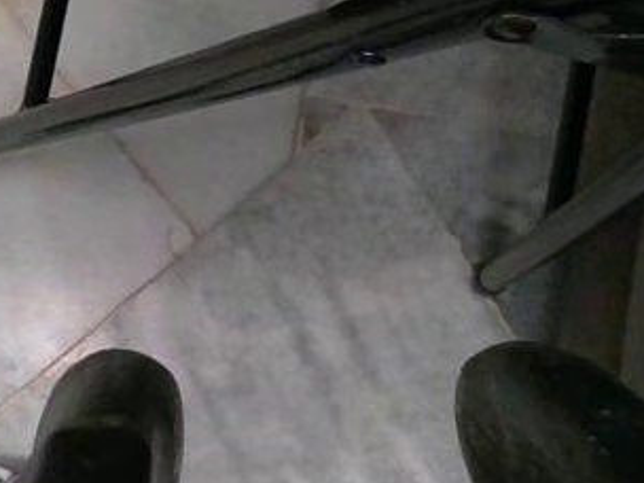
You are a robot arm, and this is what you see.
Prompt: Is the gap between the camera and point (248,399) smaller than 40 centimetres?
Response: No.

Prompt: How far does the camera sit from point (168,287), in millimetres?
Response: The camera is 641 millimetres from point (168,287).

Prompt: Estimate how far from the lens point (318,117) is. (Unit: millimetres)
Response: Maybe 684 millimetres.

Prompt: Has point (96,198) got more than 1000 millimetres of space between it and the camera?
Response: No.

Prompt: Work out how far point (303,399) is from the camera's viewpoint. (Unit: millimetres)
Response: About 659 millimetres from the camera.

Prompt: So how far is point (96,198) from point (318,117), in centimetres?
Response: ~18.4 centimetres

